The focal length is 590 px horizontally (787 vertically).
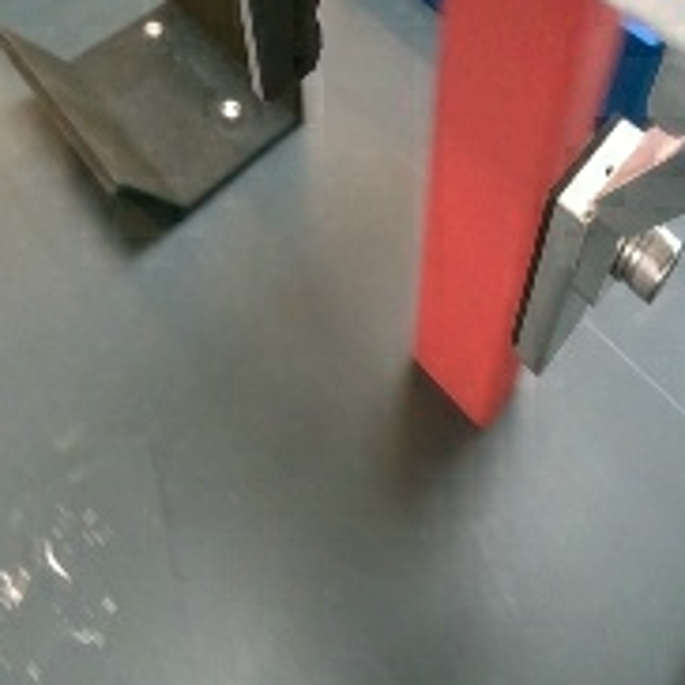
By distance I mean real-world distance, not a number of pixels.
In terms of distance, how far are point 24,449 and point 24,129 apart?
151mm

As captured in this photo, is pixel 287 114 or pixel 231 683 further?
pixel 287 114

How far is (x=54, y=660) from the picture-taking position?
8.22 inches

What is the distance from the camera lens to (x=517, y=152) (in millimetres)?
154

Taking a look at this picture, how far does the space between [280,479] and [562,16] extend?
0.16 meters

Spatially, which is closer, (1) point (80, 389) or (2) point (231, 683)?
(2) point (231, 683)

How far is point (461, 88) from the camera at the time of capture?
159 millimetres

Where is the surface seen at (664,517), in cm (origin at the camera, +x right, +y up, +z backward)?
(12.3, -5.0, -21.9)

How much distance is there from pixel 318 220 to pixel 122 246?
0.09 metres

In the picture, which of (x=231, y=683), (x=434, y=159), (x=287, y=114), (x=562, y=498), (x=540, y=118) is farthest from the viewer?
(x=287, y=114)

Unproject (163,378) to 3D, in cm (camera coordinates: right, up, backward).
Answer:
(-7.5, -1.1, -25.4)

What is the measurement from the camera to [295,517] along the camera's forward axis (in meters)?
0.23

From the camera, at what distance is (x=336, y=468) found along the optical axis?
0.23 meters

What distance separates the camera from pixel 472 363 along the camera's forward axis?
0.720 feet

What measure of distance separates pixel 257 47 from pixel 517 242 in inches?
3.32

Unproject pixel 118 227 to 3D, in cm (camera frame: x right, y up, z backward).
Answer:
(-10.9, 4.2, -29.0)

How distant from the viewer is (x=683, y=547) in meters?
0.21

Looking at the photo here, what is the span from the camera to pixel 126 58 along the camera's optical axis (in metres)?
0.34

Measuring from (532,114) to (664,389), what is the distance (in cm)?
14.4

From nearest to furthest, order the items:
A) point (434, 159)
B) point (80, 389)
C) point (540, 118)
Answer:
point (540, 118)
point (434, 159)
point (80, 389)

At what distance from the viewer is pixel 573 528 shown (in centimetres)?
21.9

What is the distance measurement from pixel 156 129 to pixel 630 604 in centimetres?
27.3

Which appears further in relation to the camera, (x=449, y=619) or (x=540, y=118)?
(x=449, y=619)
